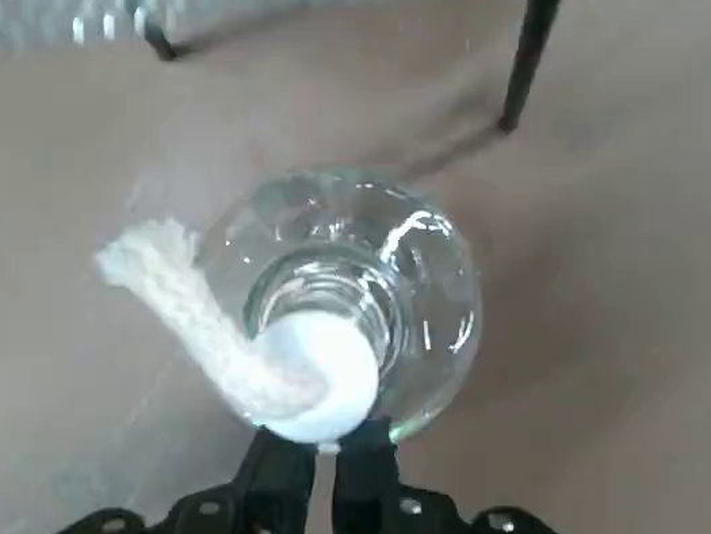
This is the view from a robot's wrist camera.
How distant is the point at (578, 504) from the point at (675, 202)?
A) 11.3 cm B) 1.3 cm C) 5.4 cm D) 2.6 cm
A)
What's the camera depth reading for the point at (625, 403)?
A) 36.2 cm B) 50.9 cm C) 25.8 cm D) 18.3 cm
D)
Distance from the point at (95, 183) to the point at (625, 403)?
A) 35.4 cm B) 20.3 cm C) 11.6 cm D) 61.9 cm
B)
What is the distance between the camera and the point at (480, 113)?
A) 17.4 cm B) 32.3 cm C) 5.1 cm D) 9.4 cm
A)
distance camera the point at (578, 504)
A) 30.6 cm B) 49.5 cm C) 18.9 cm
C)
